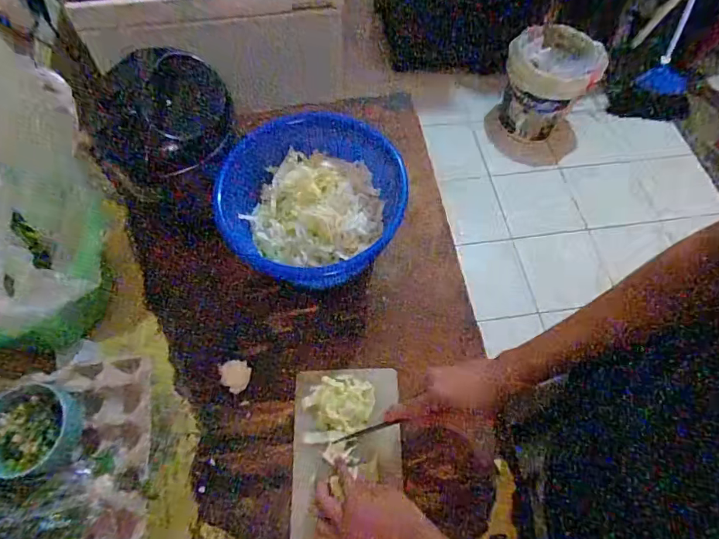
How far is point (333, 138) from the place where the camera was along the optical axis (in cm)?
70.3

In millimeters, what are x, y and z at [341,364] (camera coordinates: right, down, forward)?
(-27, 141, 674)

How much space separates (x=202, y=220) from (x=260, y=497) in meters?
0.420

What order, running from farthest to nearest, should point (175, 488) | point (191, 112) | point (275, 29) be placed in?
1. point (275, 29)
2. point (191, 112)
3. point (175, 488)

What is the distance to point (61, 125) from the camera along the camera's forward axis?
623mm

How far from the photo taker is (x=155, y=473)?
0.607m

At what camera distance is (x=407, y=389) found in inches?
25.57

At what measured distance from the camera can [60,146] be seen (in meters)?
0.634

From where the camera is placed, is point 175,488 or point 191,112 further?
point 191,112

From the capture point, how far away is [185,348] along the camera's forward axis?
674 millimetres

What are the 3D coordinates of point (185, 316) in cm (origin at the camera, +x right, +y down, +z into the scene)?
(-27.0, 7.3, 70.1)

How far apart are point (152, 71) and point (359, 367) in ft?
1.682

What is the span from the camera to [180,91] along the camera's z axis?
652 millimetres

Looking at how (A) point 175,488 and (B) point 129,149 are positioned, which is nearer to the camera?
(A) point 175,488

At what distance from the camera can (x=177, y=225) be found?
720mm

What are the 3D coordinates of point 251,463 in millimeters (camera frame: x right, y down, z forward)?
(-150, 270, 631)

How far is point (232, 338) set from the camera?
692 millimetres

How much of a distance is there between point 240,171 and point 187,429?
391 millimetres

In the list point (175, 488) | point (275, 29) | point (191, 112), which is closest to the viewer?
point (175, 488)

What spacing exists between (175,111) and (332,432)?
1.685ft

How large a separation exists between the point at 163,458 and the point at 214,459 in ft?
0.221

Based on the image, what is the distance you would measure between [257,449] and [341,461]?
12.5 cm

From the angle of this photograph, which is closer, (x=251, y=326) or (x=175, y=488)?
(x=175, y=488)
